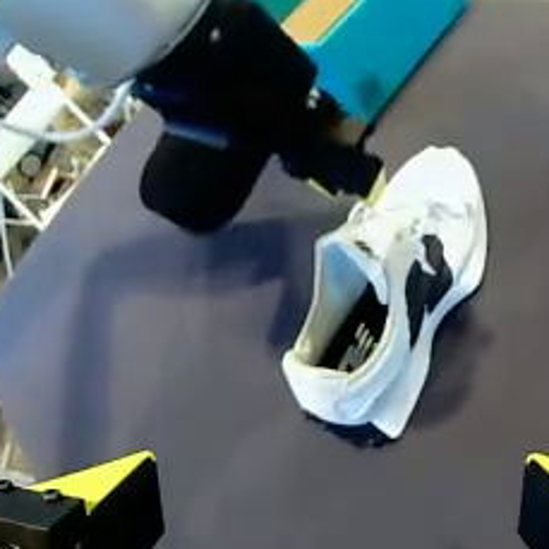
The width across the shoe at x=401, y=260 works out to 12.4 centimeters.
